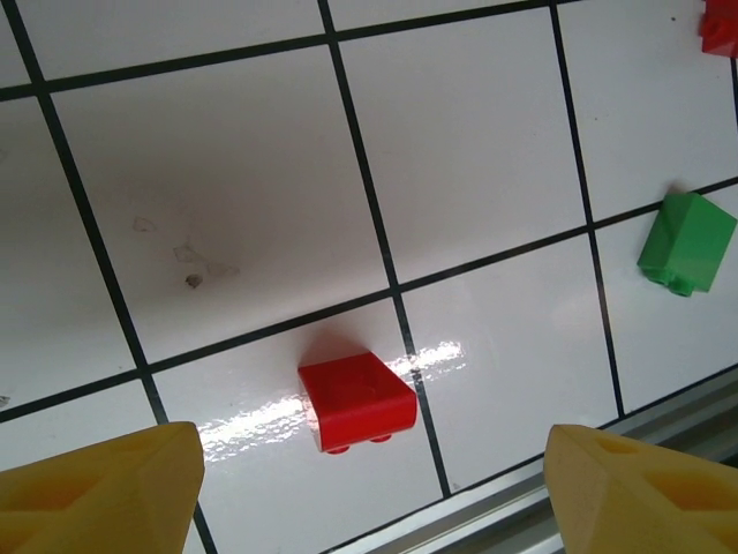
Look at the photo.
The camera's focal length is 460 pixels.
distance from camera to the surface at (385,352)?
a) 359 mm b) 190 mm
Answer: b) 190 mm
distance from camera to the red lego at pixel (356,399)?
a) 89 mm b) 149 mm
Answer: b) 149 mm
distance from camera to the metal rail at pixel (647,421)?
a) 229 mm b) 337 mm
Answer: a) 229 mm
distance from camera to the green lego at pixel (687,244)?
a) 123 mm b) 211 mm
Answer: b) 211 mm
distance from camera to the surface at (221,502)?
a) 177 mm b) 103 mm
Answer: a) 177 mm
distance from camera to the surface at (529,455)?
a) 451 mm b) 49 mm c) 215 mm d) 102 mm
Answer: c) 215 mm
